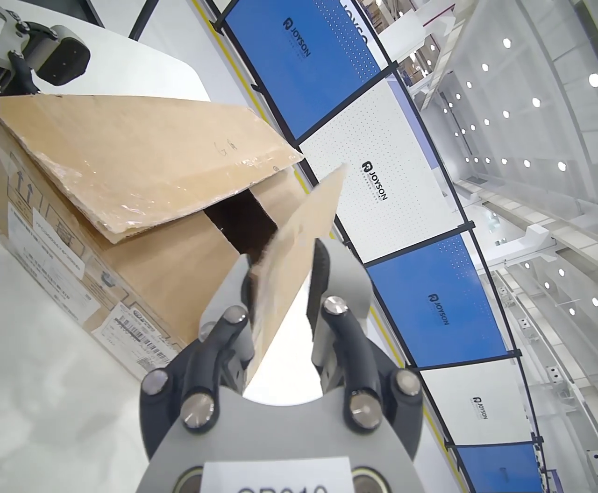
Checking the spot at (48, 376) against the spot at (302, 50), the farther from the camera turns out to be the spot at (302, 50).
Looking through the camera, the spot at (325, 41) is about 186 centimetres away.
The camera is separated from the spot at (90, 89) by 32 centimetres.
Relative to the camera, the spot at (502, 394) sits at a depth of 229 centimetres.
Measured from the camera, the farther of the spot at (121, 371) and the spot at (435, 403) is the spot at (435, 403).
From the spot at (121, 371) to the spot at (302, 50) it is 268 centimetres.
